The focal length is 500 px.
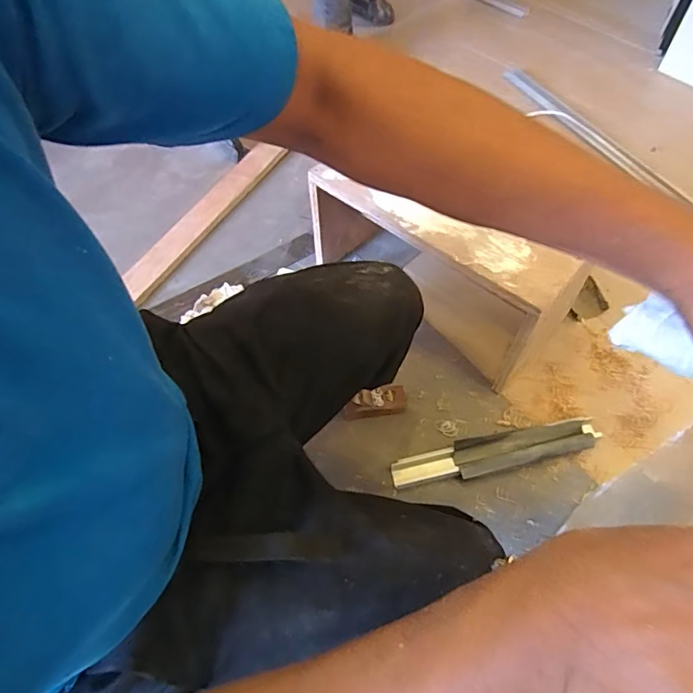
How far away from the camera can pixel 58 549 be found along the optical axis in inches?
9.98

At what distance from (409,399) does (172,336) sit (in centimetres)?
44.8

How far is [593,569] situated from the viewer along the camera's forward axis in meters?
0.226

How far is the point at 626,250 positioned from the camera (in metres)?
0.278

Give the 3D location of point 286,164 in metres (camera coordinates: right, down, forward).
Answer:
(-0.140, -0.427, 1.176)

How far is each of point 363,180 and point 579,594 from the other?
27.8cm

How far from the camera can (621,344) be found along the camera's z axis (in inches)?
13.95

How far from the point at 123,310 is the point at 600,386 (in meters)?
0.826

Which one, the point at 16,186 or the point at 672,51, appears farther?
the point at 672,51

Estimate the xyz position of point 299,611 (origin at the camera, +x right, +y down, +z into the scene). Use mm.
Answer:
(-40, 225, 427)

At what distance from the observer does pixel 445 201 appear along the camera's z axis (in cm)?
32.9

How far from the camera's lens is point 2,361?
0.705ft

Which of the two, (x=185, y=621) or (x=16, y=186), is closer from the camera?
(x=16, y=186)

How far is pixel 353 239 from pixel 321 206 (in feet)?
0.395

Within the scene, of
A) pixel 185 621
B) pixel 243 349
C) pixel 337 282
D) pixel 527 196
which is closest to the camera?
pixel 527 196

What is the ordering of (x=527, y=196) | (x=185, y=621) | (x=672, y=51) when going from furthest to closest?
(x=672, y=51) > (x=185, y=621) > (x=527, y=196)

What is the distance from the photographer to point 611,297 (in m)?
1.014

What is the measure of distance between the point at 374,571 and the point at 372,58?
1.327 feet

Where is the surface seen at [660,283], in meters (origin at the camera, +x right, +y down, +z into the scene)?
(0.173, -0.035, 0.277)

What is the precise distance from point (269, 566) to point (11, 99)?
374mm

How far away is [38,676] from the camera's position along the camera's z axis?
0.848 feet

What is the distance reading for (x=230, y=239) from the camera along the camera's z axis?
1.069 m
